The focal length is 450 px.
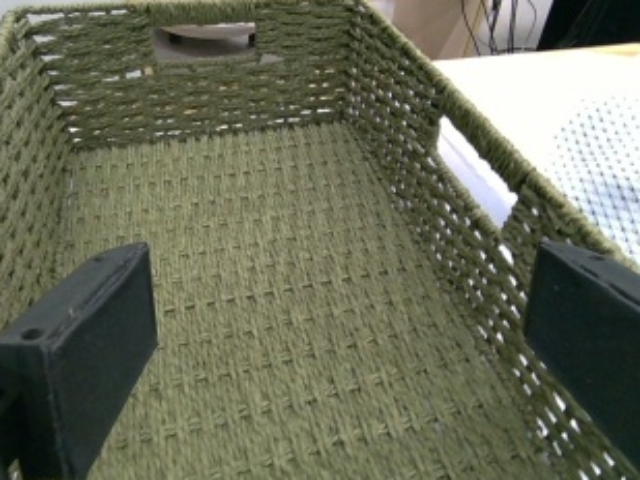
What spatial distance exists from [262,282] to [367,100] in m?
0.18

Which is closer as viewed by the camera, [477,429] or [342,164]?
[477,429]

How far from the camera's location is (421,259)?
31.6cm

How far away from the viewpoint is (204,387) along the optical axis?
0.24 m

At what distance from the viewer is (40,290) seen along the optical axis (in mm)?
251

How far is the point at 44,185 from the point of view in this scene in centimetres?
28.2

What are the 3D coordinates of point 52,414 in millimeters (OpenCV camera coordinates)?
(-38, 25, 61)

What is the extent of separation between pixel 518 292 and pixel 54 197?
0.30 meters

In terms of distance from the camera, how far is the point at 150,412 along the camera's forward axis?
22.9 centimetres

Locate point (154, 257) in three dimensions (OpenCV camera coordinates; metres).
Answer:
(-0.112, 0.012, 0.297)

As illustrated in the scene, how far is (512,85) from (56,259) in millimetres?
492

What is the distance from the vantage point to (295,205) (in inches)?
13.50

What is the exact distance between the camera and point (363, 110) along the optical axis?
384 millimetres

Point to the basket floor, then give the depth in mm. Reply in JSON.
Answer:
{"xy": [268, 301], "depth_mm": 282}

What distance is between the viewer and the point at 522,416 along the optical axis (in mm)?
246

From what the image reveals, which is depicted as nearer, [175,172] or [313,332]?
[313,332]

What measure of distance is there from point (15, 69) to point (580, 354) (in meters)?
0.32

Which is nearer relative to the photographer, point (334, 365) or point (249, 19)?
point (334, 365)
